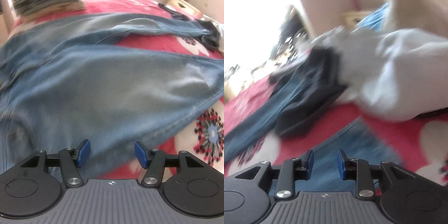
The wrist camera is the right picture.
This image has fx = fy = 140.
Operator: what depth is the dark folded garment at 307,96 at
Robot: 0.324 meters
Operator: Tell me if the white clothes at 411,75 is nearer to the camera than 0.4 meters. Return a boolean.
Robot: true
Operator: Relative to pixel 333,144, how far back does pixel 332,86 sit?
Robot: 0.047 meters
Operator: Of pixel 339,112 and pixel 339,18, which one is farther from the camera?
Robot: pixel 339,18
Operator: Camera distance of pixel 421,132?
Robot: 0.226 meters
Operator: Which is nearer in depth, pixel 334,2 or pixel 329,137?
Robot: pixel 329,137
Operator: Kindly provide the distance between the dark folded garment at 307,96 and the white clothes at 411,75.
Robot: 0.230 meters
